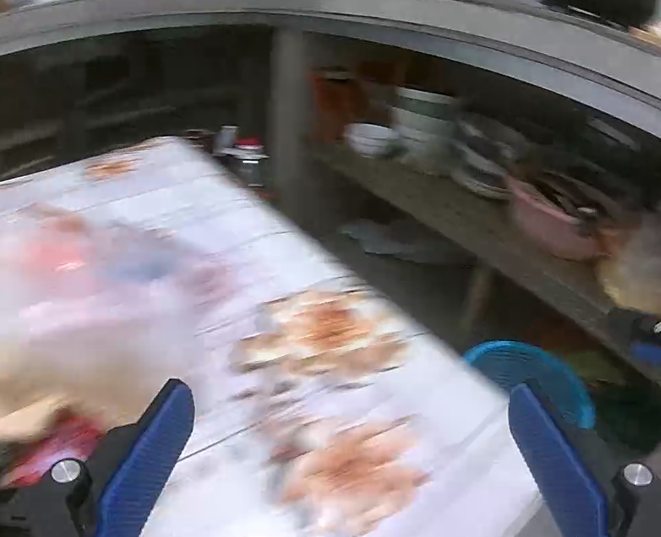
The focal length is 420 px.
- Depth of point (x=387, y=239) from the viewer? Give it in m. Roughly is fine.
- 1.31 m
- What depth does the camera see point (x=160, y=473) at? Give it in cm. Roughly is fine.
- 9 cm
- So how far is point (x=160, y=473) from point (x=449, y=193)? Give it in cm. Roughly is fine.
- 86 cm
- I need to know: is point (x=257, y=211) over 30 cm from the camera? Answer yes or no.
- yes
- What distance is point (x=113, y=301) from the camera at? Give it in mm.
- 220 mm
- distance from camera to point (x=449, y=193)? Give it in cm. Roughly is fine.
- 87 cm
